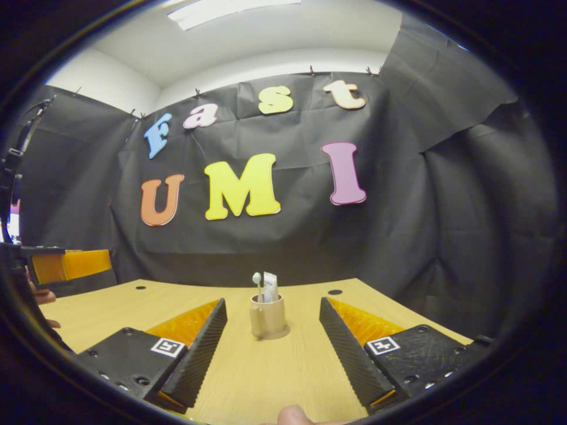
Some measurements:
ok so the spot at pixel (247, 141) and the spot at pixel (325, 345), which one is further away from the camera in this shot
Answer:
the spot at pixel (247, 141)
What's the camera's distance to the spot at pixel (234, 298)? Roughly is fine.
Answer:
606 millimetres
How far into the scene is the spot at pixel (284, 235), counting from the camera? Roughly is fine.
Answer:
746 millimetres
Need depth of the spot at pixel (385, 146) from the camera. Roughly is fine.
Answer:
720 millimetres
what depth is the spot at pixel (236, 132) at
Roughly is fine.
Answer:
896 millimetres
